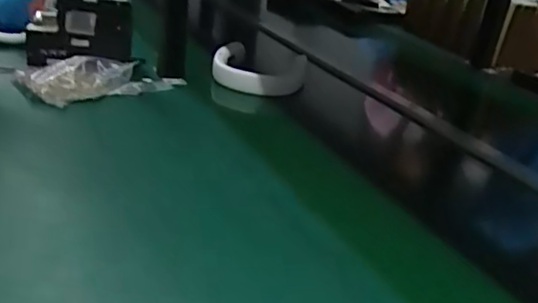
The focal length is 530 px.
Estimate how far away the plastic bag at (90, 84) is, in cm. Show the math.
Opposite edges: (14, 73), (185, 83)
True size ≈ 29.3 cm
Size in the image = √((185 − 14)² + (83 − 73)²) = 171 px
Distance = focal length × true size ÷ size in the image = 530 × 29.3 ÷ 171 = 90.8 cm
